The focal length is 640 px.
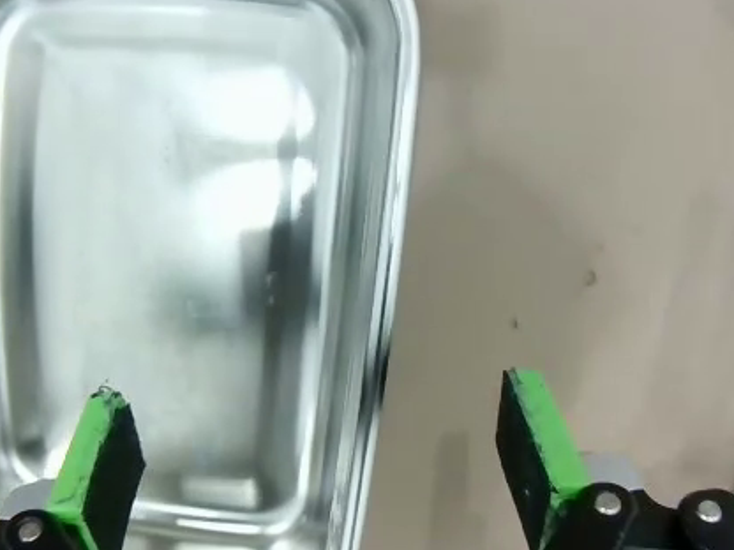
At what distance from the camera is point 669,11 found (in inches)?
6.26

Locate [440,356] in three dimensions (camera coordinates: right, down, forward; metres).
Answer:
(0.021, 0.023, 0.179)

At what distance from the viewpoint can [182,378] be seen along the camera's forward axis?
0.580ft

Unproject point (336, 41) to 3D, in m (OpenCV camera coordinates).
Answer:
(-0.008, -0.061, 0.158)

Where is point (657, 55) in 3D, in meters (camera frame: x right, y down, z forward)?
(0.083, -0.061, 0.162)

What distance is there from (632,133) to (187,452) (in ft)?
0.522

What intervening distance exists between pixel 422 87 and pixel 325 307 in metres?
0.065

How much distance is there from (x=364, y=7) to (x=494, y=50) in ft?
0.127

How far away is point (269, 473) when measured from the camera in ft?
0.606

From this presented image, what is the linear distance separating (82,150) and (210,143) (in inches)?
1.48

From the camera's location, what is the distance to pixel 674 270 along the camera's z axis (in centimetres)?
17.4

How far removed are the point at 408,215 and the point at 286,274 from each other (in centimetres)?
3.6

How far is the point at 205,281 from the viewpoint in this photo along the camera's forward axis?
17.1 cm

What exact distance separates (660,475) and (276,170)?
0.154 metres

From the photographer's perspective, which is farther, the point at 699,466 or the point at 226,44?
the point at 699,466

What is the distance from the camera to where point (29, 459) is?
0.603 feet

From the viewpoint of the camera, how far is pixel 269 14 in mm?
156

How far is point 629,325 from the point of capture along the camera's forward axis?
17.7 centimetres

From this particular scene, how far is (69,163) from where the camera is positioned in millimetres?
163
